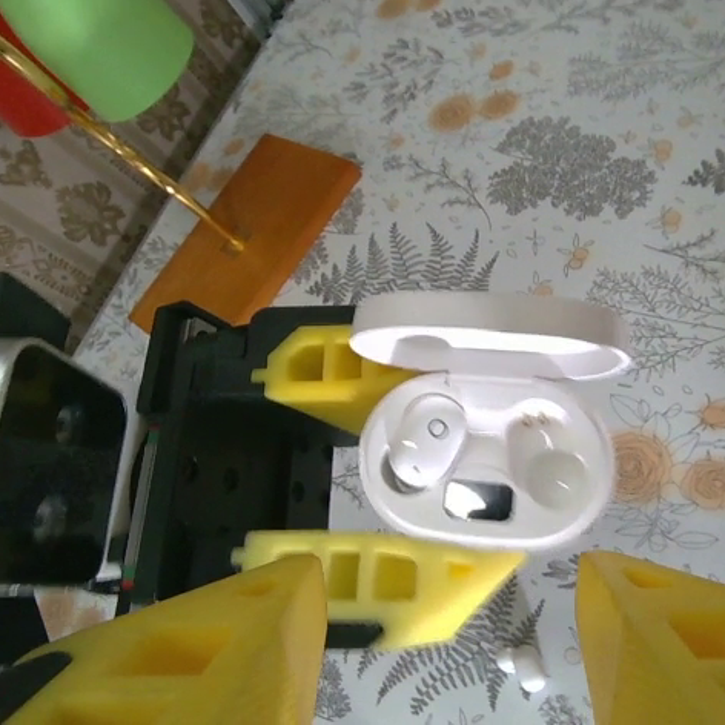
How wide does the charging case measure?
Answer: 5.5 cm or so.
